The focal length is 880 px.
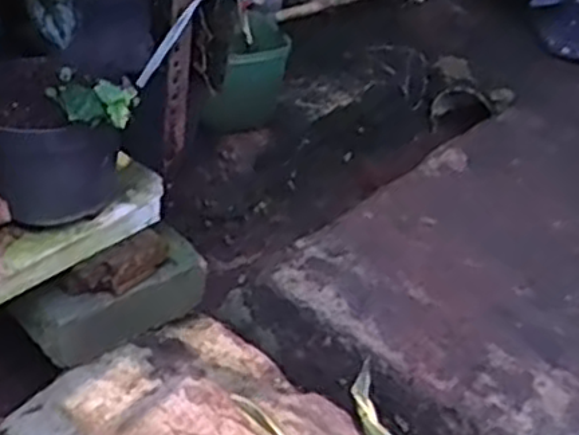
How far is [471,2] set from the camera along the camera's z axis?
89.61 inches

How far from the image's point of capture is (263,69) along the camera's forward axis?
1.54 m

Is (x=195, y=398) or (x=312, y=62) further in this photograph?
(x=312, y=62)

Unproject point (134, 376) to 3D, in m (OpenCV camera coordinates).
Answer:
(-0.176, 0.180, 1.000)

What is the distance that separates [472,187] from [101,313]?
70.7 centimetres

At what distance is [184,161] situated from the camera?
4.563 feet

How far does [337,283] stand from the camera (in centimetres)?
120.0

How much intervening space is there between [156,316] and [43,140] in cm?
29.2

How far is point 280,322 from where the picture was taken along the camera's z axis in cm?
118.6

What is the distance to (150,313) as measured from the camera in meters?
1.05

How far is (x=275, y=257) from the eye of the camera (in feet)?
4.04

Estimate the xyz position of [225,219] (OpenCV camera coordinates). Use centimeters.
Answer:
(-10.2, 0.3, 141.5)

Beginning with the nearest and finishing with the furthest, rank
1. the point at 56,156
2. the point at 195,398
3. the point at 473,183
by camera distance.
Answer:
the point at 56,156
the point at 195,398
the point at 473,183

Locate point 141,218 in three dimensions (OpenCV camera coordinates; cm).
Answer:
(-17.3, 0.1, 101.9)

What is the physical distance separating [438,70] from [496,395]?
3.329 feet

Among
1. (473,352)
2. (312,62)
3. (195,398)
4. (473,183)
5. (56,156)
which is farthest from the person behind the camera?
(312,62)

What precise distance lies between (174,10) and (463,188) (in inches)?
27.07

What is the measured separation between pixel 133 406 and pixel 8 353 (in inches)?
9.06

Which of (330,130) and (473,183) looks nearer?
(473,183)

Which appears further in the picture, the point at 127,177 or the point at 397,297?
the point at 397,297

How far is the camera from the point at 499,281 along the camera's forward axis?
1236mm

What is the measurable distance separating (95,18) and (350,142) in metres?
0.56

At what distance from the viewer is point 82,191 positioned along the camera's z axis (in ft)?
3.06
